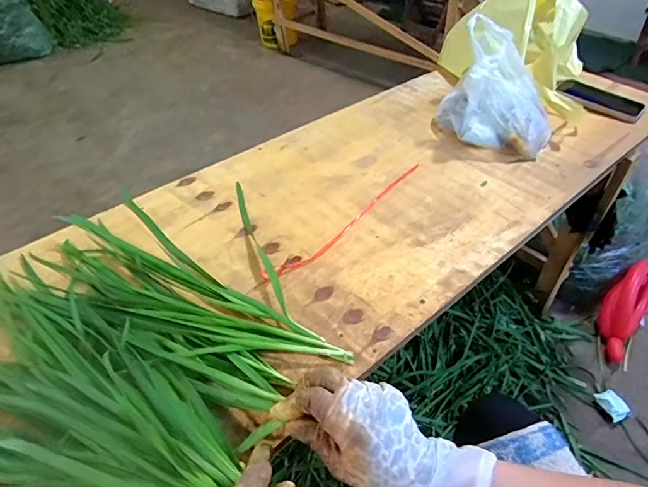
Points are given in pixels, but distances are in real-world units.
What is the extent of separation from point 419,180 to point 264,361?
387 millimetres

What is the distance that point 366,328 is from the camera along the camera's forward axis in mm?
493

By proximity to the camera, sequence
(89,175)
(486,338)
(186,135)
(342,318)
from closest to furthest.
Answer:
1. (342,318)
2. (486,338)
3. (89,175)
4. (186,135)

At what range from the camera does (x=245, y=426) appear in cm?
41.7

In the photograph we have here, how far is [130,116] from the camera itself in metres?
2.305

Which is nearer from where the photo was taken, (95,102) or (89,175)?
(89,175)

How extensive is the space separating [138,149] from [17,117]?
632mm

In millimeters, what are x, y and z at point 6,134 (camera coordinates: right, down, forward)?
(-1491, -510, 2269)

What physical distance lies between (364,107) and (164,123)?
166.2 cm

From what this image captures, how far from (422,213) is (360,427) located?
14.89 inches

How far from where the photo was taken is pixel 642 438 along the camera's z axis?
929mm

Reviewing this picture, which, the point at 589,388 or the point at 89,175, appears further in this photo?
the point at 89,175

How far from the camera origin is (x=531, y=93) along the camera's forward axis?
2.442 feet

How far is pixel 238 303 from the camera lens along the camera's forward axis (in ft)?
1.705

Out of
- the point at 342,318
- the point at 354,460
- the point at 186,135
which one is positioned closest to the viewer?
the point at 354,460

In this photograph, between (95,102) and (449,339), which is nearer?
(449,339)

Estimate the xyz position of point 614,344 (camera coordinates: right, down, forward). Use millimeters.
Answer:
(779, 269, 1107)

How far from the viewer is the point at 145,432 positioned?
0.375 m

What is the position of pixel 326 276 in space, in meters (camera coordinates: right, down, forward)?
(0.005, 0.043, 0.558)

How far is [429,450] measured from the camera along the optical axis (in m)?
0.340

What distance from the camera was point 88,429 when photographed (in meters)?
0.385

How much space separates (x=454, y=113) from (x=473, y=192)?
196mm

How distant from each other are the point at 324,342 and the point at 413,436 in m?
0.157
